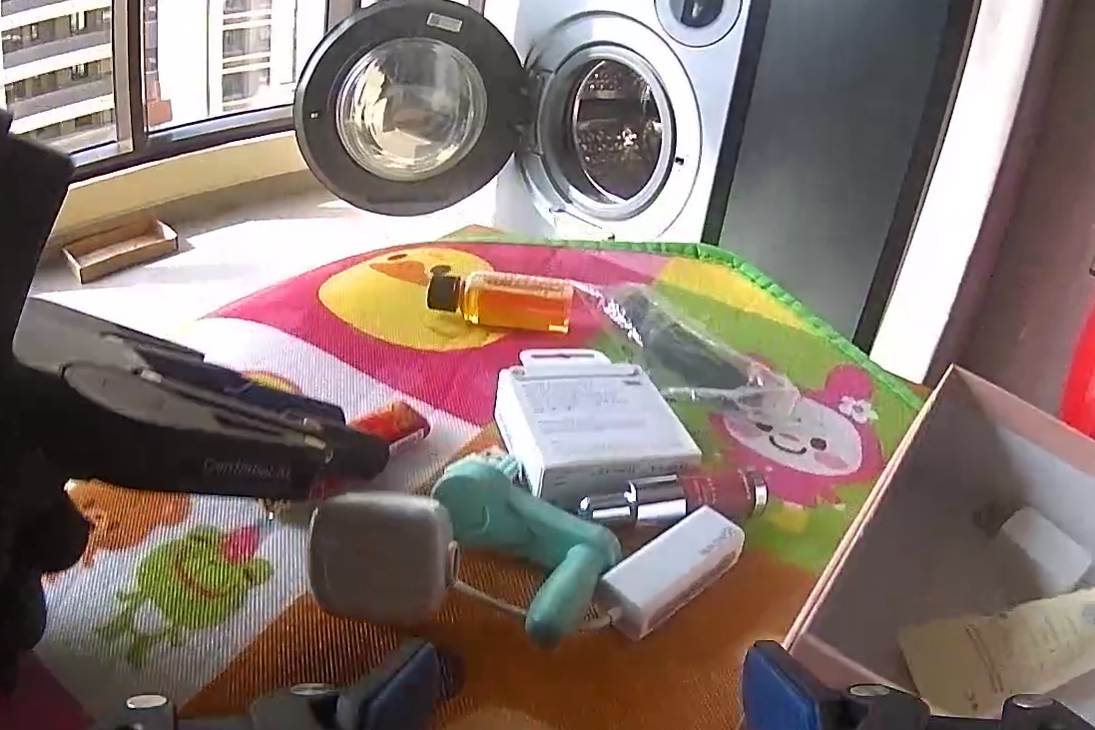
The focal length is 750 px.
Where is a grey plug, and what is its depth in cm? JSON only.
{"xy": [379, 553], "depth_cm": 20.4}
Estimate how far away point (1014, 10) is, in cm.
78.0
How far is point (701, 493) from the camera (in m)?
0.287
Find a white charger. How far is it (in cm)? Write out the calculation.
Pixel: (679, 568)
Edges: (649, 542), (692, 598)
Size in the image = √((692 - 649)² + (598 - 542)²) = 71 px
Actual size ≈ 2.5 cm
Depth = focal length × actual size / size in the image = 750 × 2.5 / 71 = 26.4 cm
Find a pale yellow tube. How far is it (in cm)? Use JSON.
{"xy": [1028, 633], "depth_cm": 25.0}
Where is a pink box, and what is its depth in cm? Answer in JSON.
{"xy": [1078, 543], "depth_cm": 29.4}
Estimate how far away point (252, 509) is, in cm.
26.8
